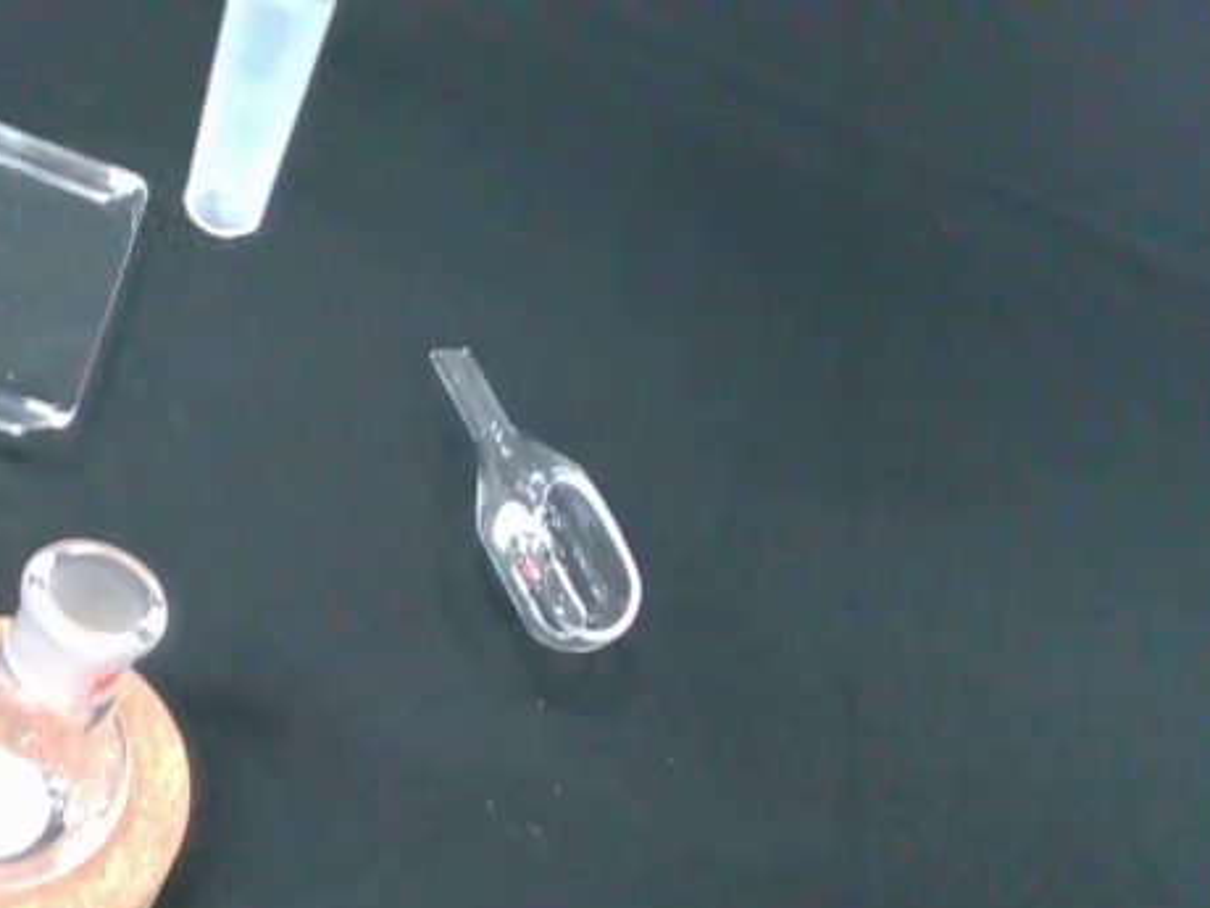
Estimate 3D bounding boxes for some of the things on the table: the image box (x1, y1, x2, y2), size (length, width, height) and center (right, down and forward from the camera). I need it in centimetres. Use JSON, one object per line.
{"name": "clear glass scoop", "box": [431, 347, 642, 653], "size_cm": [10.1, 3.0, 2.3], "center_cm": [-2.4, 1.2, 46.4]}

